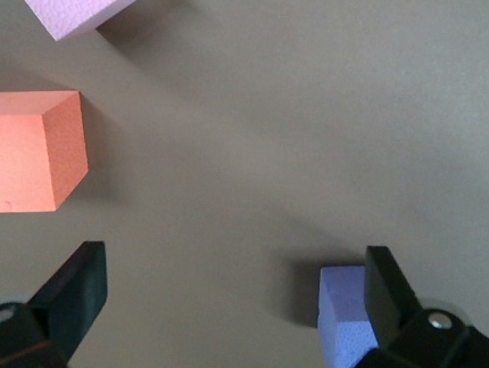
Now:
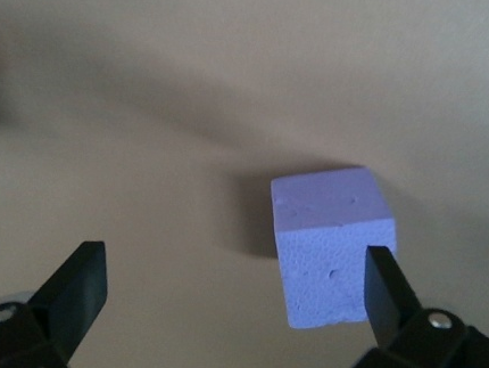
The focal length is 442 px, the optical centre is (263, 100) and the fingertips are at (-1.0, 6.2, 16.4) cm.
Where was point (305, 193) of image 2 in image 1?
[351, 284]
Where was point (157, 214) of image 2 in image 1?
[225, 284]
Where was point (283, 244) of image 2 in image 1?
[341, 330]
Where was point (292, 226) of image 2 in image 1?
[348, 317]
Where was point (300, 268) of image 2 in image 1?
[350, 348]
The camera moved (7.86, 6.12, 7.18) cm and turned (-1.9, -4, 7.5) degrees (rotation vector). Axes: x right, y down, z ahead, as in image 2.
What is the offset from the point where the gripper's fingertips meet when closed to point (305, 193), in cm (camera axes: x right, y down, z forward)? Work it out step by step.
Match in image 1: (351, 284)
Lens distortion: small
With the camera's turn undone = (351, 284) rotated by (1.9, 4, -7.5) degrees = (405, 255)
Disparity in x = 405 - 305 = 100 px
Pixels from centre = 405 - 263 = 142 px
Depth = (focal length * move right - pixels from centre * move ahead) / disparity = (442 * 7.86 - 142 * 7.18) / 100 = (3474.12 - 1019.56) / 100 = 2454.56 / 100 = 24.5 cm
Right of the camera = (x - centre x) * depth / focal length = (305 - 263) * 24.5 / 442 = 2.3 cm
Down from the camera = (y - centre y) * depth / focal length = (193 - 100) * 24.5 / 442 = 5.2 cm
Offset = (right, down, depth) - fingertips = (2.3, 5.2, 24.5) - (-1.0, 6.2, 16.4) = (3.3, -1.0, 8.1) cm
Between the fingers? no
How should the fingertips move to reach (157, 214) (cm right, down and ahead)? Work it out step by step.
Match in image 1: (225, 284)
Lens distortion: small
With the camera's turn undone = (225, 284) rotated by (1.9, 4, -7.5) degrees = (279, 268)
Disparity in x = 279 - 157 = 122 px
Pixels from centre = 279 - 263 = 16 px
Depth = (focal length * move right - pixels from centre * move ahead) / disparity = (442 * 7.86 - 16 * 7.18) / 122 = (3474.12 - 114.88) / 122 = 3359.24 / 122 = 27.5 cm
Right of the camera = (x - centre x) * depth / focal length = (157 - 263) * 27.5 / 442 = -6.6 cm
Down from the camera = (y - centre y) * depth / focal length = (214 - 100) * 27.5 / 442 = 7.1 cm
Offset = (right, down, depth) - fingertips = (-6.6, 7.1, 27.5) - (-1.0, 6.2, 16.4) = (-5.6, 0.9, 11.1) cm
Between the fingers? no
